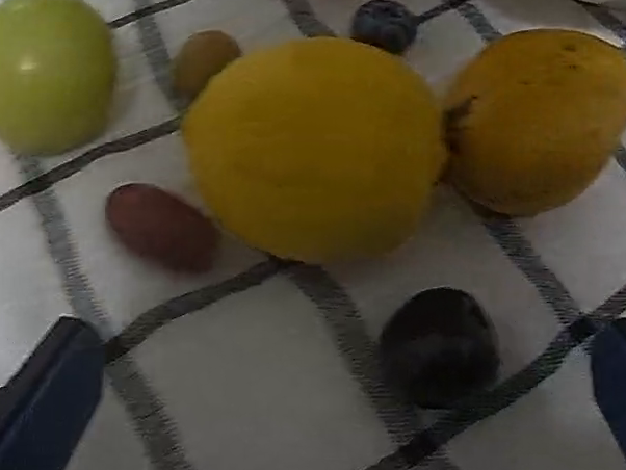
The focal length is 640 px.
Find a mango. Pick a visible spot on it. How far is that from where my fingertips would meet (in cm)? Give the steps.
Where the fingertips would meet: pixel (345, 312), depth ≈ 13.1 cm
Mango: pixel (543, 119), depth ≈ 15.6 cm
Forward = object depth − fingertip depth = 15.6 − 13.1 = 2.5 cm
Right of the fingertips ≈ 5.0 cm
Down from the fingertips ≈ -4.2 cm
Straight-line distance = √(forward² + right² + down²) = √(2.5² + 5.0² + (-4.2)²) = 7.0 cm
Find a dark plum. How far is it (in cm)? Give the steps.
Position in the image: (441, 347)
Edge pixels: (384, 378), (491, 320)
Apparent size = √((491 − 384)² + (378 − 320)²) = 122 px
Physical size ≈ 2.7 cm
Distance from the camera = focal length × physical size / apparent size = 640 × 2.7 / 122 = 14.2 cm
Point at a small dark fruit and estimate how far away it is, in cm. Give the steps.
Position in the image: (384, 25)
Edge pixels: (354, 13), (417, 35)
Apparent size = √((417 − 354)² + (35 − 13)²) = 67 px
Physical size ≈ 2.3 cm
Distance from the camera = focal length × physical size / apparent size = 640 × 2.3 / 67 = 22.0 cm
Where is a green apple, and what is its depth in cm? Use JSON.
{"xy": [41, 70], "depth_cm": 16.0}
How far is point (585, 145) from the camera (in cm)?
15.8
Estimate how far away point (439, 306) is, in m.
0.138
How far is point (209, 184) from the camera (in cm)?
14.4
